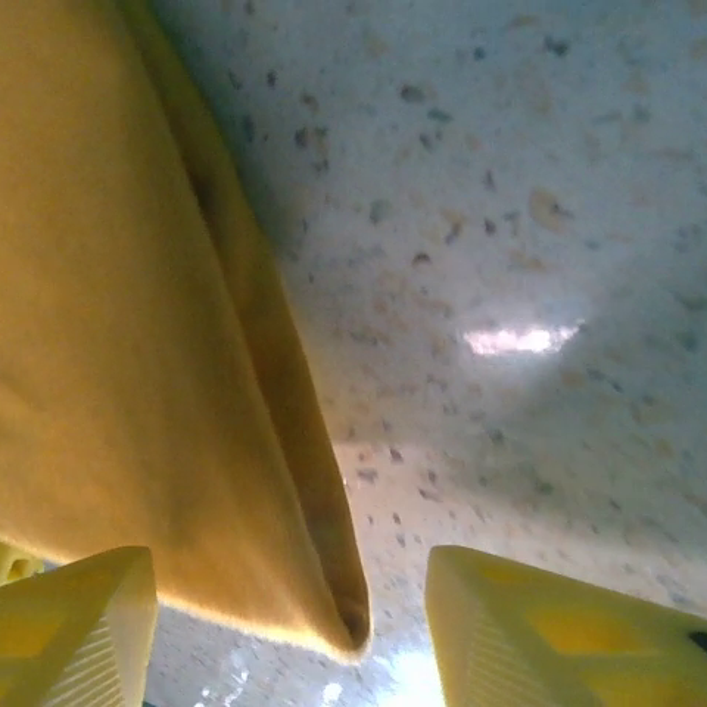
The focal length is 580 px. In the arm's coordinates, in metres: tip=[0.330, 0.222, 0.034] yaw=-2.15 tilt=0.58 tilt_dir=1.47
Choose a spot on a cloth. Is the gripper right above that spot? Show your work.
Cloth: at (50, 323)
Going straight down, the gripper lands at: (353, 468)
Gap right in the image ≈ -0.054 m
Gap up in the image ≈ 0.024 m
Image right, in the arm's axes = (cos(yaw), sin(yaw)) = (cos(-2.15), sin(-2.15)) = (-0.547, -0.837)
Image up, in the arm's axes = (-sin(yaw), cos(yaw)) = (0.837, -0.547)
Move = gap right · image right + gap up · image up = -0.054 · (-0.547, -0.837) + 0.024 · (0.837, -0.547) = (0.050, 0.032) m
New position = tip + move = (0.330, 0.222) + (0.050, 0.032) = (0.380, 0.254) m
Length of the move = √(0.050² + 0.032²) = 0.059 m
Lined up (within 0.02 m)? 0.059 ≥ 0.02, so no
